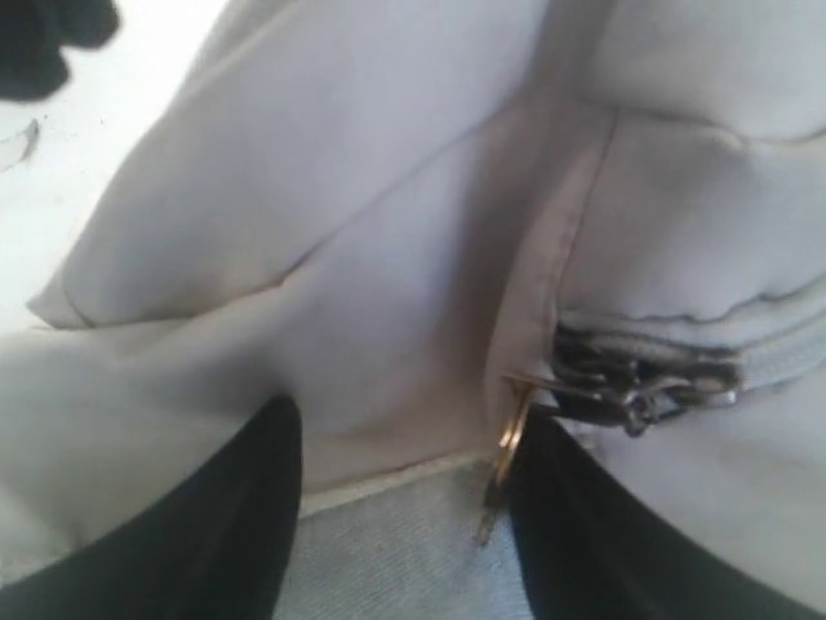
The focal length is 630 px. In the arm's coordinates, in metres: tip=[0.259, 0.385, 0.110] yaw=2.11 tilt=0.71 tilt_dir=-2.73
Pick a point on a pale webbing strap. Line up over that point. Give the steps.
Pale webbing strap: pixel (387, 556)
Going straight down, the gripper lands at: (408, 450)
Offset right in the image ≈ -0.004 m
Offset up in the image ≈ -0.018 m
Image right, in the arm's axes = (cos(yaw), sin(yaw)) = (cos(2.11), sin(2.11)) = (-0.513, 0.858)
Image up, in the arm's axes = (-sin(yaw), cos(yaw)) = (-0.858, -0.513)
Move = offset right × image right + offset up × image up = -0.004 × (-0.513, 0.858) + (-0.018) × (-0.858, -0.513) = (0.017, 0.006) m
Target = tip + move = (0.259, 0.385) + (0.017, 0.006) = (0.276, 0.391) m
Distance to move = √(0.017² + 0.006²) = 0.018 m
Lined up before moving (within 0.02 m)? 0.018 < 0.02, so yes
